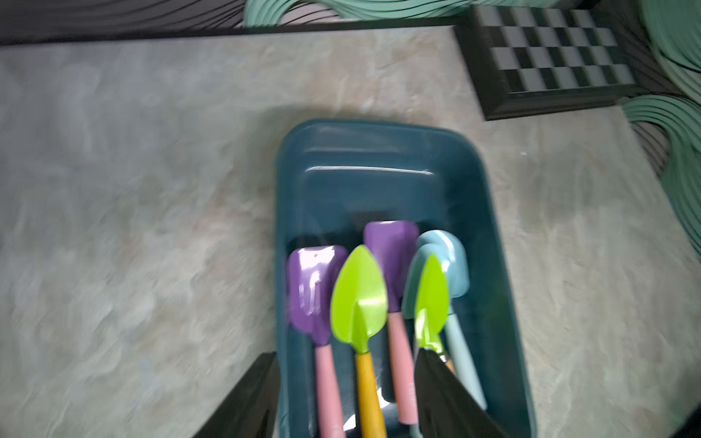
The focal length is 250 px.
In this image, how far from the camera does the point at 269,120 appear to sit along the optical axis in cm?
31.7

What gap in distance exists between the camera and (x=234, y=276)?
26.9 centimetres

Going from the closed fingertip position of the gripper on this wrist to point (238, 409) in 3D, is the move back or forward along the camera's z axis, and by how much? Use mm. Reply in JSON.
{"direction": "back", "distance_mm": 30}

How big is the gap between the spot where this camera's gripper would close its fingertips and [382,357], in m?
0.214

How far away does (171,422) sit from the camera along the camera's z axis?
0.235m

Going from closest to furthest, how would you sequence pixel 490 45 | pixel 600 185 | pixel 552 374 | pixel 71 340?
pixel 71 340 → pixel 552 374 → pixel 490 45 → pixel 600 185

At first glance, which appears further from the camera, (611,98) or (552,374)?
(611,98)

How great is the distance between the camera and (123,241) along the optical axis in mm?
254

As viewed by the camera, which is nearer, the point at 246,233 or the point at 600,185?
the point at 246,233

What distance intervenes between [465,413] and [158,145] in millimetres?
353

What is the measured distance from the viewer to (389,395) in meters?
0.274

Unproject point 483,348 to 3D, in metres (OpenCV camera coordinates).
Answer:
(0.161, 0.140, 0.288)

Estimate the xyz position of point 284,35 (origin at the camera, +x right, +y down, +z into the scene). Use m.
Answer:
(-0.090, -0.251, 0.354)

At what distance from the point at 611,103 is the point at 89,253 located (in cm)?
83.3

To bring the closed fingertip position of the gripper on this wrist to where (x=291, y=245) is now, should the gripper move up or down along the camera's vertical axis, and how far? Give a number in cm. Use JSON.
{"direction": "up", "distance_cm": 2.3}

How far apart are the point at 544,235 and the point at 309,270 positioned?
0.359 metres

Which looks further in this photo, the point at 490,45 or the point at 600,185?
the point at 600,185

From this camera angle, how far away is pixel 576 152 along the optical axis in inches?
16.91

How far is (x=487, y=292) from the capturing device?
0.945ft

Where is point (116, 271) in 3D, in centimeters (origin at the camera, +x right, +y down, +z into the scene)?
(-23.2, 4.8, 24.7)

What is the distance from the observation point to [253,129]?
1.016 ft

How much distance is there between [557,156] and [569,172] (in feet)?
0.101

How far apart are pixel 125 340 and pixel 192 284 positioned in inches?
2.87

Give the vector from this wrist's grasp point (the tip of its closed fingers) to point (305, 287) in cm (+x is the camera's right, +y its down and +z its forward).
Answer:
(-4.5, 1.6, 16.8)

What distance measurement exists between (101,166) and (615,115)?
2.739 ft

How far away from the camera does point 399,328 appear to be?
0.904ft

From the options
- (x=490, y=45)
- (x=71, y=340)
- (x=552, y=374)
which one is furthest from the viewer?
(x=490, y=45)
